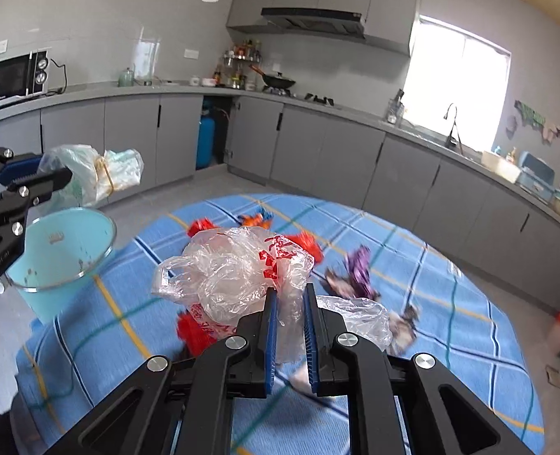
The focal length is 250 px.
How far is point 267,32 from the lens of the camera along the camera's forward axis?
211.4cm

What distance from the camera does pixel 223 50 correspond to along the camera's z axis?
2.164m

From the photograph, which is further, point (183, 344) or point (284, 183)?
point (284, 183)

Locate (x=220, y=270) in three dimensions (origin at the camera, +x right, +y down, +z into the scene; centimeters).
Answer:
(-2.9, 2.0, 11.9)

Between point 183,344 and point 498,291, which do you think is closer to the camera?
point 183,344

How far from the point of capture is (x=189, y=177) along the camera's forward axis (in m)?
1.969

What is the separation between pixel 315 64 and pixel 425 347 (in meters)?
2.538

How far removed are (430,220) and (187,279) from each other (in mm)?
1896

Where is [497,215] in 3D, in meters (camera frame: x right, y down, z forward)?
(1.565, -0.089, 1.334)

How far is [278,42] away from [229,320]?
285.4 centimetres

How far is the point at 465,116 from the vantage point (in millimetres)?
1635

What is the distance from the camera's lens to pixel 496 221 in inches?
53.34

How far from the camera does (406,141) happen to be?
1518mm

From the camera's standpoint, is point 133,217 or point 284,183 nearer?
point 133,217

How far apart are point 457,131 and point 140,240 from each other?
2134mm

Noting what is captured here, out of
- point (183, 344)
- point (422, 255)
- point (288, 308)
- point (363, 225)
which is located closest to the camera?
point (288, 308)

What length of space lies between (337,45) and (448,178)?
159.4 centimetres

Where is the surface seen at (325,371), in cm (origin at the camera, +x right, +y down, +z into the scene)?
(1.3, 4.2, 6.4)

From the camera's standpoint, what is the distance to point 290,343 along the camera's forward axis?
11.6cm

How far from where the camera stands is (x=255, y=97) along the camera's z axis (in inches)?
75.83

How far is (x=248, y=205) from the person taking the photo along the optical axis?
1.527ft

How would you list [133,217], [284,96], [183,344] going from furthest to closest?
[284,96] → [133,217] → [183,344]

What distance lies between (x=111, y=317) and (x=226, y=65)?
108.20 inches
